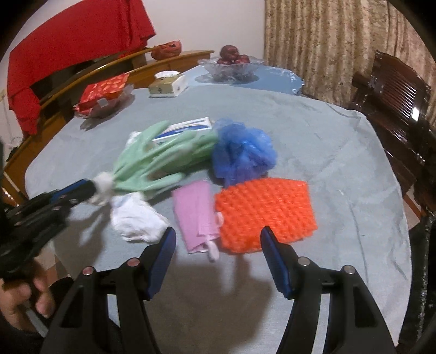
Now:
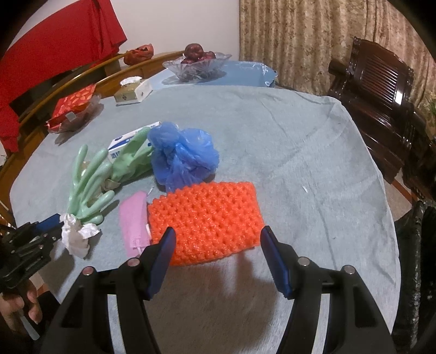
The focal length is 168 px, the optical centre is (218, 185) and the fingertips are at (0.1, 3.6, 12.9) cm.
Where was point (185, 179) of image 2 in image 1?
[247, 174]
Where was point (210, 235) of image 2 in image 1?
[279, 224]
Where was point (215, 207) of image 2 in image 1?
[281, 200]
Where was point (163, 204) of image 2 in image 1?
[234, 194]
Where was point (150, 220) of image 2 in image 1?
[218, 208]
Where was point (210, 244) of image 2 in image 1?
[279, 231]
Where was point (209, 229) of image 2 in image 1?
[278, 218]
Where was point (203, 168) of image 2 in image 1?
[264, 165]
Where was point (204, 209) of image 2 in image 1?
[273, 201]
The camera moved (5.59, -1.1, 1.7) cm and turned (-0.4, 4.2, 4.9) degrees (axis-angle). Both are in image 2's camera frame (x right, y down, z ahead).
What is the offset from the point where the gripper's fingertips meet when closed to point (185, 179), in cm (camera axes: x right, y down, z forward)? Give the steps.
Same point in image 1: (247, 174)
Lens distortion: small
Without the rotation = (247, 174) rotated by (0.4, -4.2, -4.9) degrees = (233, 171)
Shift in x = 233 - 185 = 48 px
Pixels from centre = 233 - 218 = 15 px
Depth = (focal length × move right - pixels from centre × move ahead) / shift = (168 × 5.59 - 15 × 1.7) / 48 = (939.12 - 25.5) / 48 = 913.62 / 48 = 19.0 cm
Right of the camera = (x - centre x) × depth / focal length = (185 - 218) × 19.0 / 168 = -3.7 cm
Down from the camera = (y - centre y) × depth / focal length = (179 - 185) × 19.0 / 168 = -0.7 cm
Offset = (right, down, depth) - fingertips = (-3.7, -0.7, 19.0) - (0.1, 3.6, 12.9) = (-3.8, -4.3, 6.1) cm
Between the fingers? no
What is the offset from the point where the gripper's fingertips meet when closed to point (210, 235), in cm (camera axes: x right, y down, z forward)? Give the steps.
Same point in image 1: (279, 224)
Lens distortion: too large to triangulate
Depth ≈ 14.2 cm
Right of the camera ≈ -0.7 cm
Down from the camera ≈ 4.4 cm
Offset = (right, down, depth) - fingertips = (-0.7, 4.4, 14.2) - (0.1, 3.6, 12.9) = (-0.8, 0.8, 1.3) cm
Between the fingers? maybe
